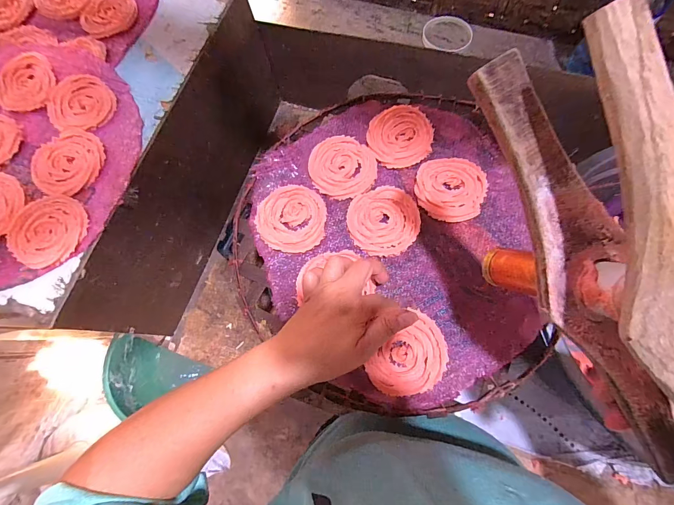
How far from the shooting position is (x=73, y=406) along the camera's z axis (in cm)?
129.4

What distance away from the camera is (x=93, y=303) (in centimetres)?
38.7

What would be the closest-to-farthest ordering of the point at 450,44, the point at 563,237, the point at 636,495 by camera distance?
the point at 563,237 → the point at 636,495 → the point at 450,44

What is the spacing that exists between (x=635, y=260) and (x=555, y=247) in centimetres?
4.2

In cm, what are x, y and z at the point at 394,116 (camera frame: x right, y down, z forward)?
(7.3, -17.3, 40.8)

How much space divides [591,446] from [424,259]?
0.39m

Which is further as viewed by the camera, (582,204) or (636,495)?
(636,495)

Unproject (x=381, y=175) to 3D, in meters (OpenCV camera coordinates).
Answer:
(0.055, -0.096, 0.398)

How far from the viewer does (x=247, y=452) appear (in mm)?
1174

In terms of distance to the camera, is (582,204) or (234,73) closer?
(582,204)

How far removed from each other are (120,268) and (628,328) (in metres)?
0.48

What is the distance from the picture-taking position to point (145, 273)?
0.46 meters

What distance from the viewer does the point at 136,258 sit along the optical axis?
0.43 m

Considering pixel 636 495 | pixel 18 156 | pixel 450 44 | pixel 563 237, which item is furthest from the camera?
pixel 450 44

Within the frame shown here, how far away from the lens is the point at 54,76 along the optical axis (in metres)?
0.42

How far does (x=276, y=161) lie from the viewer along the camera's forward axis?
0.41 meters

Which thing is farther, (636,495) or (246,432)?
(246,432)

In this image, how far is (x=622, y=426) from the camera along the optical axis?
0.728ft

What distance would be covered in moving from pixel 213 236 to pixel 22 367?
1024 millimetres

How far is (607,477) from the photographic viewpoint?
45.2 centimetres

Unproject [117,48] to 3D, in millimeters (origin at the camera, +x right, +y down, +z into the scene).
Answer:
(-303, -282, 444)

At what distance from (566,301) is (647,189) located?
0.254 ft

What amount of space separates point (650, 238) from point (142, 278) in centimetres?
51.6
